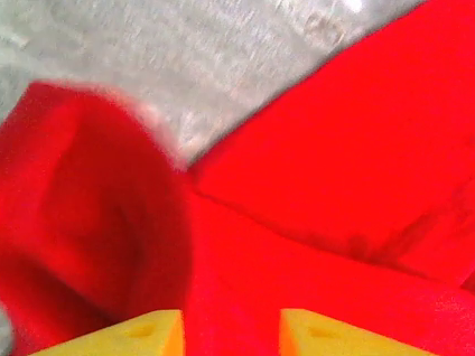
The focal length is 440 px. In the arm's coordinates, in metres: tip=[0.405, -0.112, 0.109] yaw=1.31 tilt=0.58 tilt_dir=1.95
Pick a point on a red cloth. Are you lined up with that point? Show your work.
Red cloth: at (351, 206)
Going straight down, the gripper lands at: (134, 246)
Gap right in the picture ≈ 0.117 m
Gap up in the picture ≈ 0.001 m
Picture right, in the arm's axes = (cos(yaw), sin(yaw)) = (cos(1.31), sin(1.31)) = (0.258, 0.966)
Picture up, in the arm's axes = (-sin(yaw), cos(yaw)) = (-0.966, 0.258)
Move = gap right · picture right + gap up · picture up = 0.117 · (0.258, 0.966) + 0.001 · (-0.966, 0.258) = (0.029, 0.113) m
Goal = tip + move = (0.405, -0.112) + (0.029, 0.113) = (0.434, 0.001) m
Distance to move = √(0.029² + 0.113²) = 0.117 m
Lined up (within 0.02 m)? 0.117 ≥ 0.02, so no
